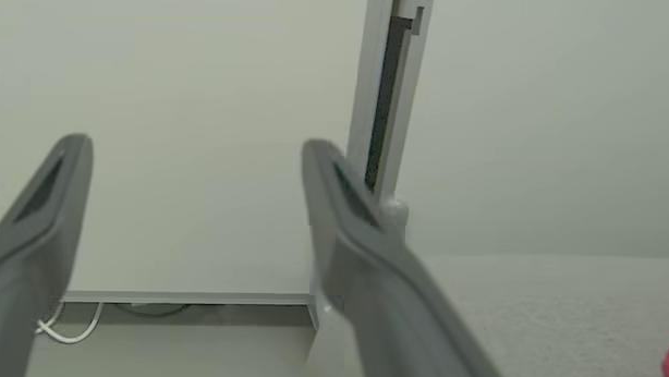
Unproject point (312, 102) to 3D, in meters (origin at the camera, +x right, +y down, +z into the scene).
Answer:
(-0.027, -0.107, 0.674)

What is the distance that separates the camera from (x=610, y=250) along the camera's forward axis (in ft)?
2.902

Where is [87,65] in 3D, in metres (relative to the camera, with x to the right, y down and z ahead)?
(-0.290, -0.145, 0.582)

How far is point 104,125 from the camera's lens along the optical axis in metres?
0.622

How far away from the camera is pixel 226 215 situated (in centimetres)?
72.6

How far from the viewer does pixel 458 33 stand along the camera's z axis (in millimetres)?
671

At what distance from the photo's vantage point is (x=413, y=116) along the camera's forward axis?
2.341 ft

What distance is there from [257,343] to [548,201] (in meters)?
0.459

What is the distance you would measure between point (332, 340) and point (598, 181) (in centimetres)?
52.9

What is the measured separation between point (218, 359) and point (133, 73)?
43.5 cm

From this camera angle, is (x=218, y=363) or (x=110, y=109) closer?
(x=110, y=109)

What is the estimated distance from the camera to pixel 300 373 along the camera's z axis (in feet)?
2.607

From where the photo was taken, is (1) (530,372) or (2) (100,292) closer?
(1) (530,372)

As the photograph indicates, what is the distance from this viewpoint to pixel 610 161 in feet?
2.643

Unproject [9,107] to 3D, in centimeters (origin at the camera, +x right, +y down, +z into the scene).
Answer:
(-39.6, -9.6, 58.2)

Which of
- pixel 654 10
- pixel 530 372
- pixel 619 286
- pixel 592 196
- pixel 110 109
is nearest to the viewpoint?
pixel 530 372

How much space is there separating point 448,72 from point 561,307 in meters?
0.357

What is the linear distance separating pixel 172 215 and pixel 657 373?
531mm

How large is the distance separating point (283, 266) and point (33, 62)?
0.443 m

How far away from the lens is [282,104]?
0.665m

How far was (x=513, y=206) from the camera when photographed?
32.10 inches

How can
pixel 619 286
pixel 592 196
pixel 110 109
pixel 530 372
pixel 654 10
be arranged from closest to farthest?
1. pixel 530 372
2. pixel 619 286
3. pixel 110 109
4. pixel 654 10
5. pixel 592 196

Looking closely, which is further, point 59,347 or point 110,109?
point 59,347
